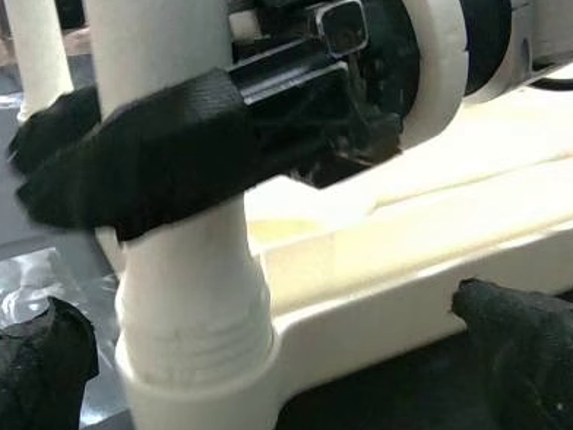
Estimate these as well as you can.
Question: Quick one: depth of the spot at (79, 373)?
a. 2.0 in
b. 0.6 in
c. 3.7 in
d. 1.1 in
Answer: c

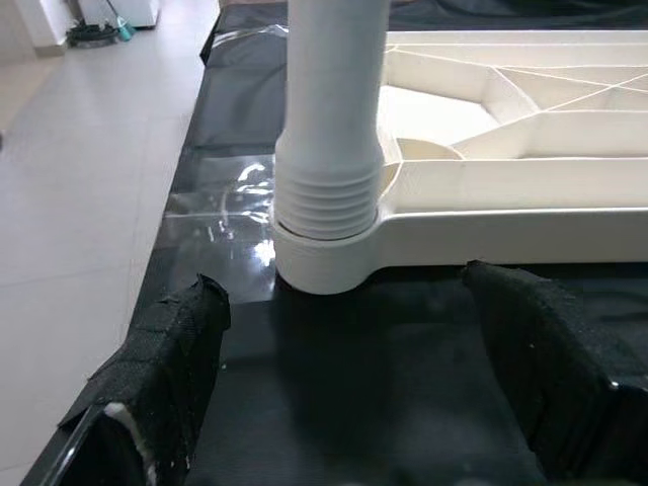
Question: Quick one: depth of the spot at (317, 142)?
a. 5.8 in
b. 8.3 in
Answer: a

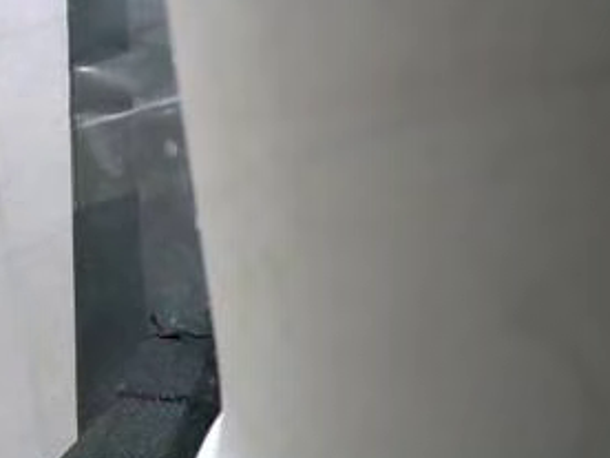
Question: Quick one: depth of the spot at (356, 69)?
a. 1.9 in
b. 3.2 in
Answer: a

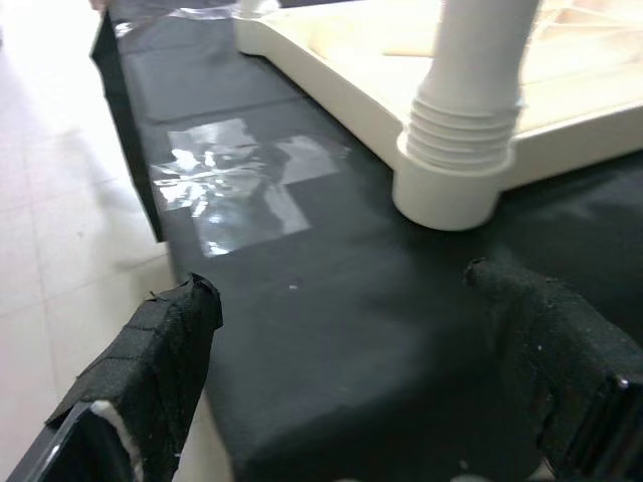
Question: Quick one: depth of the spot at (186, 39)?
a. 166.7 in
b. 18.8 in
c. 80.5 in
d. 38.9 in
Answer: b

